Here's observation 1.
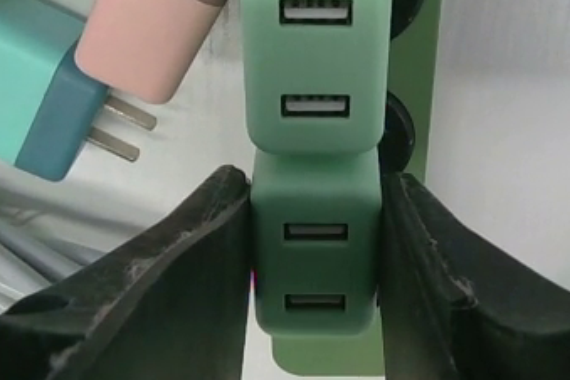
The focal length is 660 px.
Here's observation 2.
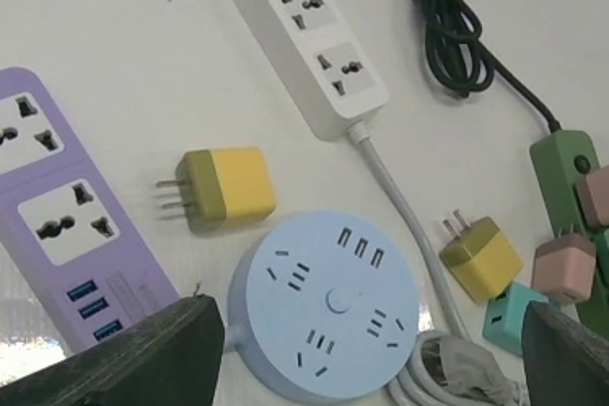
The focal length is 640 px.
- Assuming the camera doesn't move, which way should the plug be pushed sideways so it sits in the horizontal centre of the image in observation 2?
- Left.
